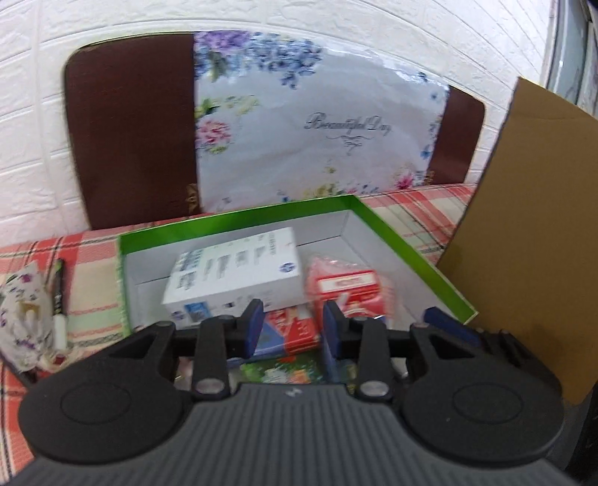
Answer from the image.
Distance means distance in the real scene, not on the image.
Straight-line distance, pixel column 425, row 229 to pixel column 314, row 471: 0.443 m.
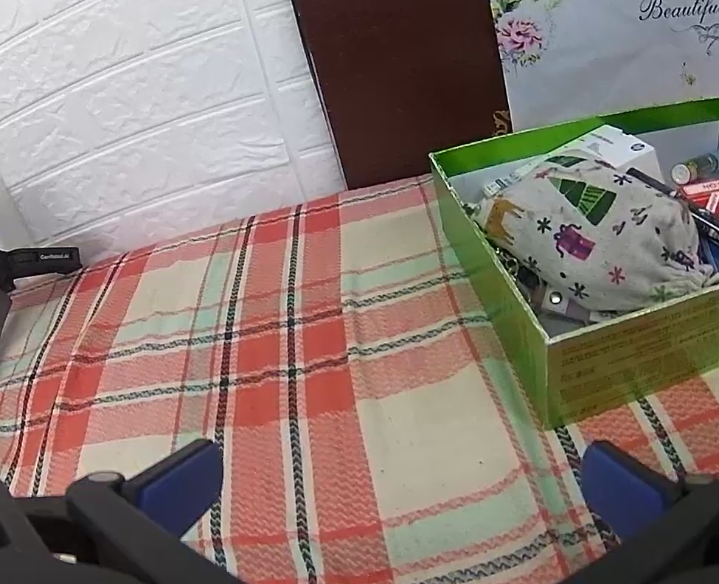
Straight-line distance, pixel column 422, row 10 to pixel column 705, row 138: 0.272 m.
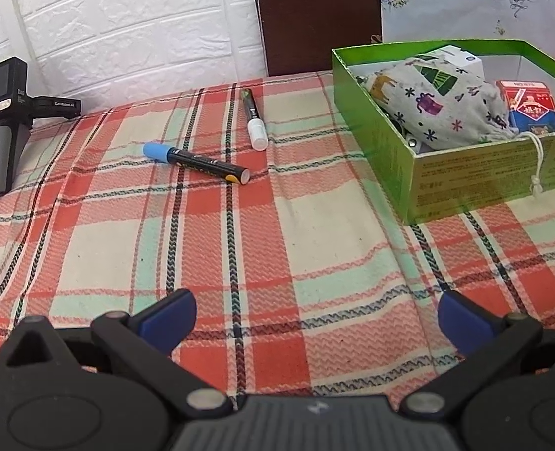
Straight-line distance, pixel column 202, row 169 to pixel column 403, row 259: 0.202 m.
